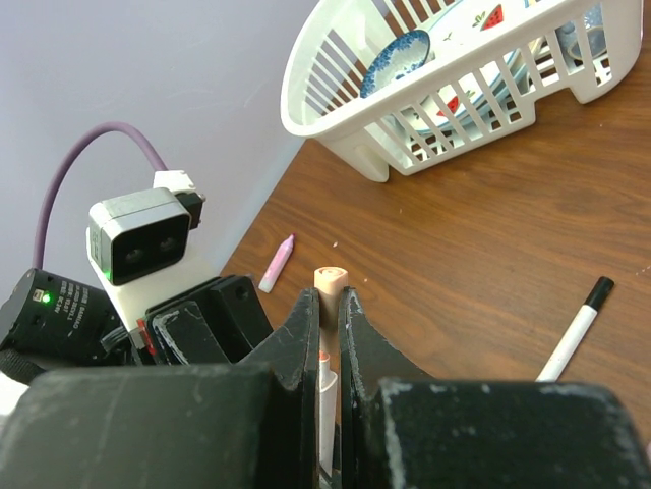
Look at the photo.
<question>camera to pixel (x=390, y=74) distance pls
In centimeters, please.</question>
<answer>58.5 centimeters</answer>
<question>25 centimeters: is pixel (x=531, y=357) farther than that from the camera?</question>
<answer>Yes</answer>
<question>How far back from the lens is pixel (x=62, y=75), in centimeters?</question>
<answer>53.5 centimeters</answer>
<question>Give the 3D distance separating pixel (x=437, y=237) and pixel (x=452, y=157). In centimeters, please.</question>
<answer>10.6 centimeters</answer>
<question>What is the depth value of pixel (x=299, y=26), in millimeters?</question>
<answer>709 millimeters</answer>
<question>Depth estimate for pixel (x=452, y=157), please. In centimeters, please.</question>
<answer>50.0 centimeters</answer>
